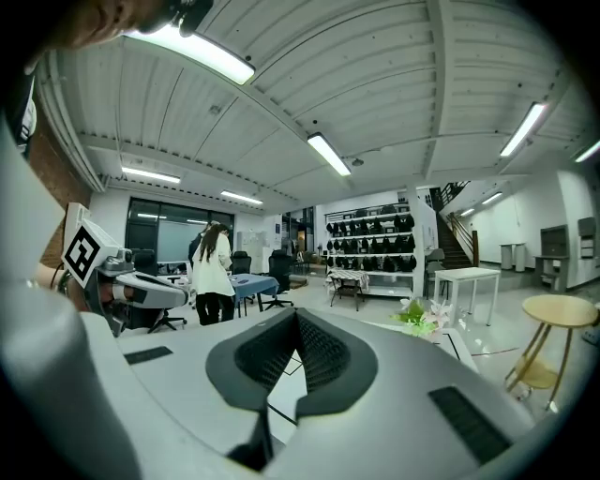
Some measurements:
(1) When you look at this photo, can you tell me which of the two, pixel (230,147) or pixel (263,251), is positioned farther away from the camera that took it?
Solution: The farther one is pixel (263,251).
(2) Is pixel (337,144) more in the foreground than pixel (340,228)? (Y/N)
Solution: Y
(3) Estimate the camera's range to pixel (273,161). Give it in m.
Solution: Roughly 2.64 metres.
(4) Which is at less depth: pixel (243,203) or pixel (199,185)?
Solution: Pixel (199,185) is the nearer one.
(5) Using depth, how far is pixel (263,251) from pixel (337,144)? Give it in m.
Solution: The distance is about 4.43 metres.
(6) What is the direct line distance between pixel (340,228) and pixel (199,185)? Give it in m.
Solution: Roughly 3.97 metres in a straight line.
